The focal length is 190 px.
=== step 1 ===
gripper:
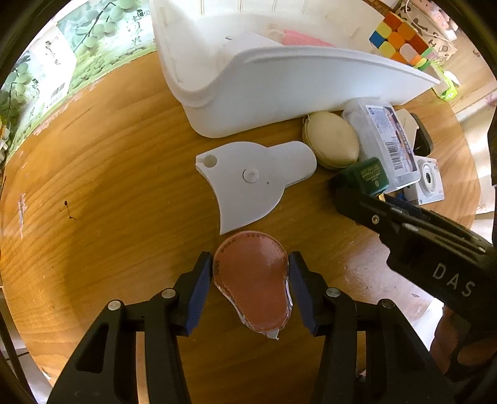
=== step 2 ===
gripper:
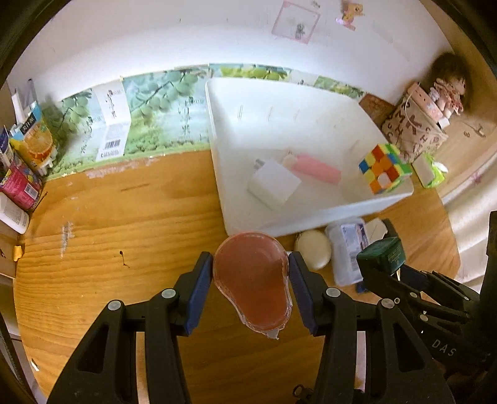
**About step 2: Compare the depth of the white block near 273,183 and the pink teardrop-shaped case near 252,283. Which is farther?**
the white block

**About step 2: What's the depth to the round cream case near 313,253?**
roughly 8.9 inches

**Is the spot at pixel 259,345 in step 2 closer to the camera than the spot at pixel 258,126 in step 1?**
no

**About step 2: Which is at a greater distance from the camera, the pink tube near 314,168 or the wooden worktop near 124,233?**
the pink tube

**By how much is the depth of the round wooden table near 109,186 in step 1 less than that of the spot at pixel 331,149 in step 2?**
8.7 inches

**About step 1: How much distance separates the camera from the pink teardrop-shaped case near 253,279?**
roughly 4.3 inches

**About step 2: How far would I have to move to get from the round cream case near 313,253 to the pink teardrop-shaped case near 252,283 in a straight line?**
roughly 5.6 inches

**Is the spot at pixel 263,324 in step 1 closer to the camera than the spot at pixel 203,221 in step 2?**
yes

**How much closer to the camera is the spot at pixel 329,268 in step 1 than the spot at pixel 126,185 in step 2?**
3.8 inches

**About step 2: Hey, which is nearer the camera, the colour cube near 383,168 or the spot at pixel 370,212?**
the colour cube near 383,168

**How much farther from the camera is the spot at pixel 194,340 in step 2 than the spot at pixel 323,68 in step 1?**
3.6 inches

